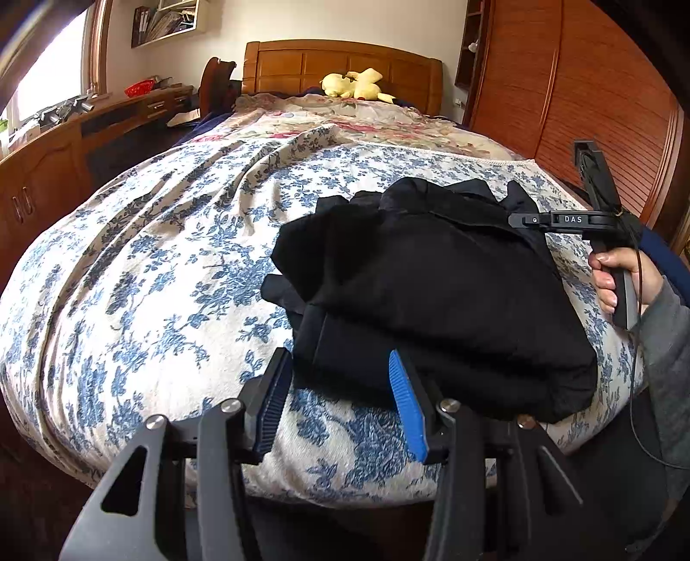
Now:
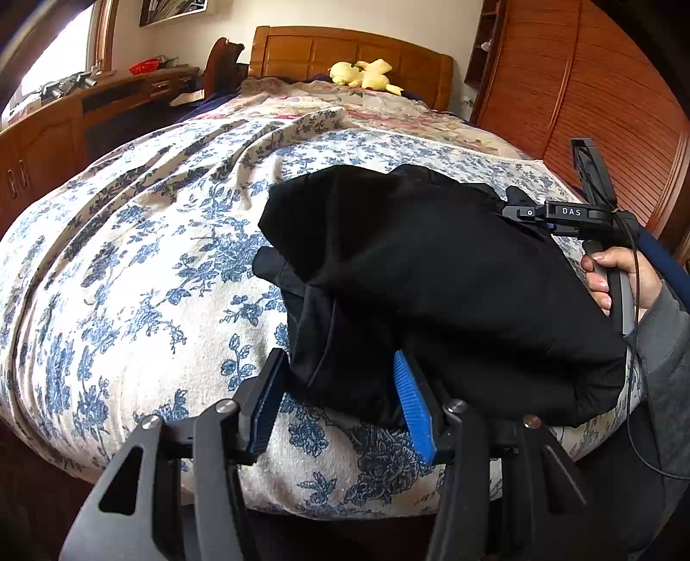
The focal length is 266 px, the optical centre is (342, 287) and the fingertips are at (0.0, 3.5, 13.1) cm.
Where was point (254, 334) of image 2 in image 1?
[265, 349]
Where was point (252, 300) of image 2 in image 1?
[262, 320]
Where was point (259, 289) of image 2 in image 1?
[267, 310]
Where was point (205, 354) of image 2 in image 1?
[226, 367]
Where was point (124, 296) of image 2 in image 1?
[148, 321]
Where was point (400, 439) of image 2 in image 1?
[389, 430]
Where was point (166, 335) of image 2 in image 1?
[191, 354]
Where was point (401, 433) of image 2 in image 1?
[390, 426]
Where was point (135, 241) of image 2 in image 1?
[151, 270]
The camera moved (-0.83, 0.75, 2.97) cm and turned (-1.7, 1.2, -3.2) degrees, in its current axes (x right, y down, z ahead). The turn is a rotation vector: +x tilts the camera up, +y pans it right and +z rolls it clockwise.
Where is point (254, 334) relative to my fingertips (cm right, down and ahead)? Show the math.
Same point in image 1: (265, 349)
Lens distortion: small
Without the rotation = (265, 349) rotated by (1.7, -1.2, 3.2) degrees = (256, 337)
Parallax in y = 337 - 334 = 3 px, too small to triangulate
Depth by eye: about 13.5 cm
Right of the camera: about -4.7 cm
Down from the camera: about 2.5 cm
Offset = (right, down, depth) - fingertips = (-4.7, 2.5, 13.5) - (0.0, 3.5, 13.1) = (-4.7, -1.0, 0.4) cm
If I closed now, would that point be between the fingertips? maybe
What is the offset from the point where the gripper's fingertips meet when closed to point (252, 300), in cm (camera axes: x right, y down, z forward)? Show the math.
Same point in image 1: (262, 320)
Lens distortion: small
Without the rotation = (262, 320) rotated by (1.7, -1.2, 3.2) degrees = (255, 308)
Parallax in y = 308 - 300 = 8 px, too small to triangulate
Depth by eye: about 15.5 cm
Right of the camera: about -5.5 cm
Down from the camera: about 0.8 cm
Offset = (right, down, depth) - fingertips = (-5.5, 0.8, 15.5) - (0.0, 3.5, 13.1) = (-5.5, -2.7, 2.4) cm
If I closed now, would that point be between the fingertips? no
